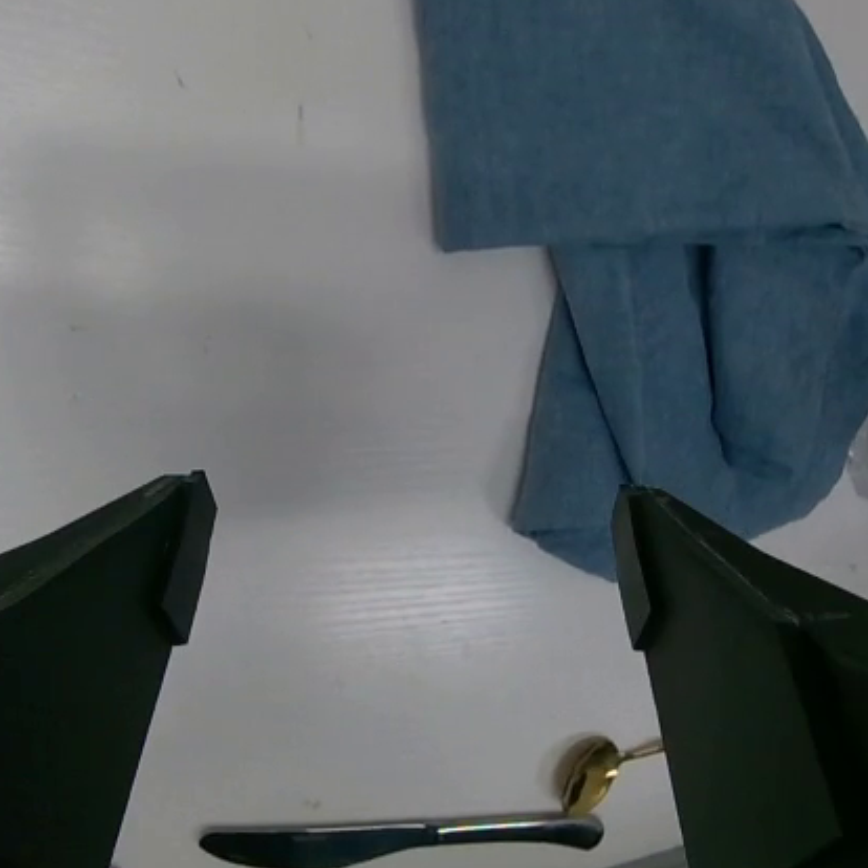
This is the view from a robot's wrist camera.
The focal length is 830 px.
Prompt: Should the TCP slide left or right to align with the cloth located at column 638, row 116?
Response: right

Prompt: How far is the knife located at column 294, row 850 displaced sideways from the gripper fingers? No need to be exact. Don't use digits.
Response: sixty millimetres to the left

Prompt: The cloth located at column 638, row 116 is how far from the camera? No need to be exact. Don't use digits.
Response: three hundred forty-five millimetres

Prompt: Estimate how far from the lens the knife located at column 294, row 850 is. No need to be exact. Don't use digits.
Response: three hundred seventy-one millimetres

